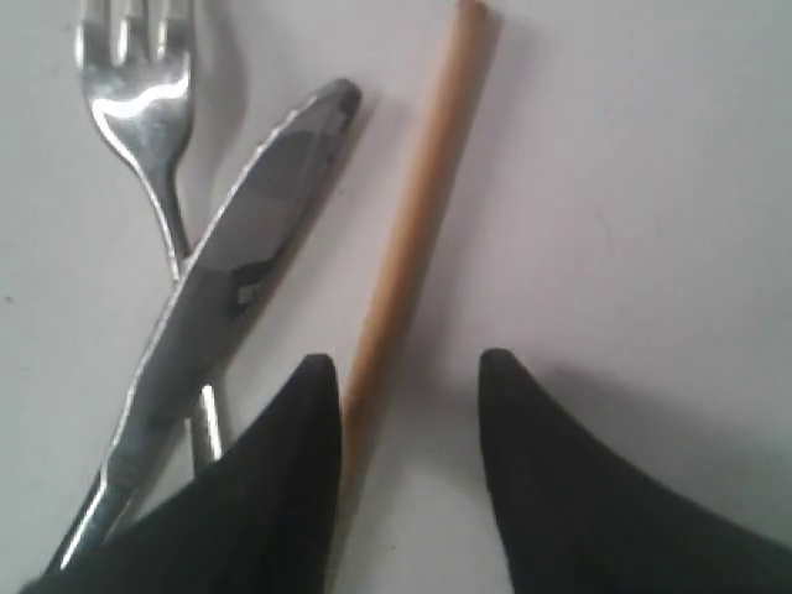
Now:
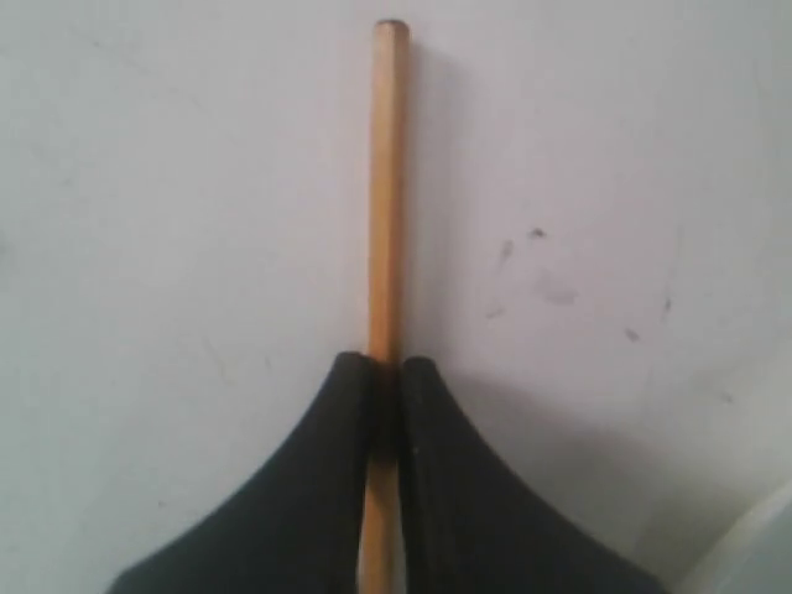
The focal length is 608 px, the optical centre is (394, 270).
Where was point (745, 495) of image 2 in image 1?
out of view
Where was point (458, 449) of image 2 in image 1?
on the gripper
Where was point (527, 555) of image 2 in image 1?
on the gripper
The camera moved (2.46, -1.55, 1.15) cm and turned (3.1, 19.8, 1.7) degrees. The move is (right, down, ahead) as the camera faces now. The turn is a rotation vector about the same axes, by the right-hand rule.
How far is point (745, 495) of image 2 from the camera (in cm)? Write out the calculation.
Match in image 1: out of view, so can't triangulate
Estimated depth ≈ 14.2 cm
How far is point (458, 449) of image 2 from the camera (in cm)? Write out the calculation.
Match in image 1: it moves with the camera, so can't triangulate
Estimated depth ≈ 9.2 cm
